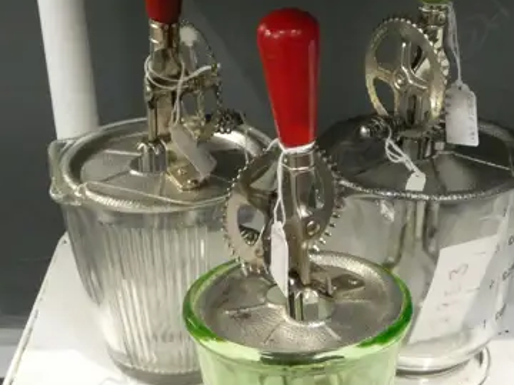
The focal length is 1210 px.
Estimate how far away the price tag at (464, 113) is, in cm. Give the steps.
Endpoints: (460, 79), (462, 146)
True span: about 3.9 cm
Apparent span = sqrt((462 - 460)^2 + (146 - 79)^2) = 67 px
Distance from the camera = focal length * true span / apparent span = 1210 * 3.9 / 67 = 70.4 cm
